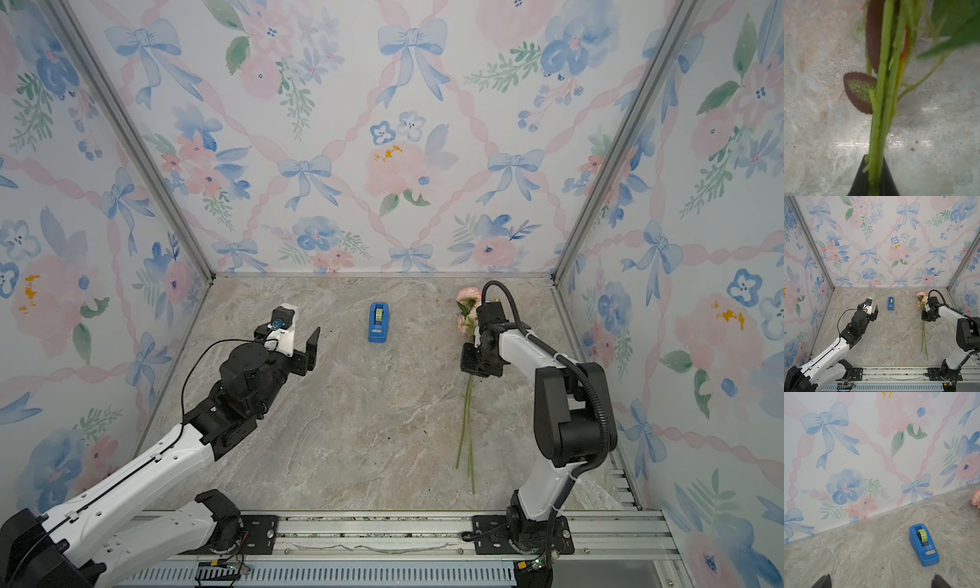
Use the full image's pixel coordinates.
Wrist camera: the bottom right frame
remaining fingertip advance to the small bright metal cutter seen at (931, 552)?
The fingertips would come level with the small bright metal cutter seen at (931, 552) after a forward move of 0.209 meters.
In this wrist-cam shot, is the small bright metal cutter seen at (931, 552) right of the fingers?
yep
